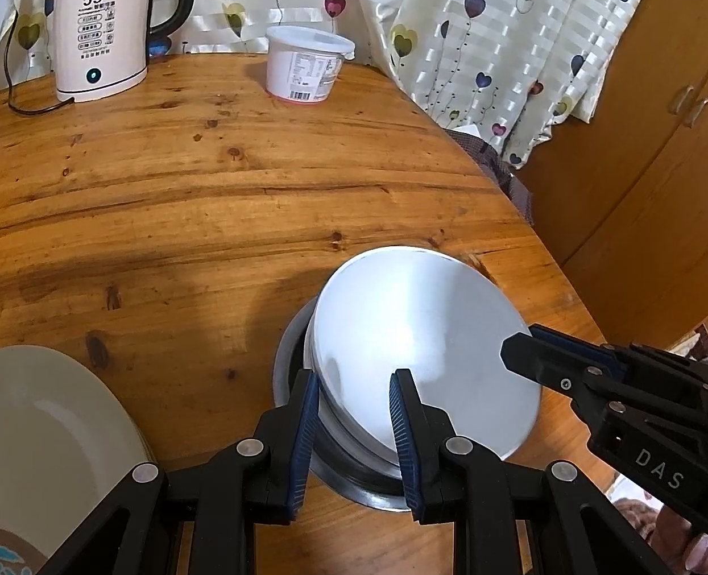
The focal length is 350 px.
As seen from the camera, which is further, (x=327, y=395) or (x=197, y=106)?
(x=197, y=106)

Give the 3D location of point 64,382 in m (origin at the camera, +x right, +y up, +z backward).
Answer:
(-0.140, -0.046, -0.122)

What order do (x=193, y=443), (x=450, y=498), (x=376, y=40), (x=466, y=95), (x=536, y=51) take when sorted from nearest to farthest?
(x=450, y=498)
(x=193, y=443)
(x=376, y=40)
(x=536, y=51)
(x=466, y=95)

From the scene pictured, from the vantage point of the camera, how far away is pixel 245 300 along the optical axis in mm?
219

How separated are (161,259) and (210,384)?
0.320 feet

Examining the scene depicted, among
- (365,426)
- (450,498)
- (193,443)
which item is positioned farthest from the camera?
(193,443)

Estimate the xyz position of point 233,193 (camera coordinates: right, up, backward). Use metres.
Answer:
(-0.101, 0.079, -0.274)

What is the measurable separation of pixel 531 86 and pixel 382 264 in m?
0.925

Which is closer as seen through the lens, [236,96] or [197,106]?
[197,106]

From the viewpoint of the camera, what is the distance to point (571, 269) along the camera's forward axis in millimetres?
921

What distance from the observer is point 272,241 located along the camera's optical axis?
0.838ft

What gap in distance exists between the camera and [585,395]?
0.108m

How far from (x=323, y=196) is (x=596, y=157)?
0.894 metres

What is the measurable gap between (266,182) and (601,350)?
0.280 meters

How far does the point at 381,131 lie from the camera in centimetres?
41.9

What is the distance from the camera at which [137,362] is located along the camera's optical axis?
172 mm

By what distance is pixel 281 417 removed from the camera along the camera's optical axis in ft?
0.303

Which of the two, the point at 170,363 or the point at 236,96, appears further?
the point at 236,96

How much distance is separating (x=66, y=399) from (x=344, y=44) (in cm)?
45.8

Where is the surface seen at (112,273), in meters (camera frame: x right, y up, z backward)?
(-0.165, 0.010, -0.197)

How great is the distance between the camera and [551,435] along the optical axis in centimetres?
22.4

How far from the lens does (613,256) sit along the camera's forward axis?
0.787 m

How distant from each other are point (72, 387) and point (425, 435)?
15.9 centimetres
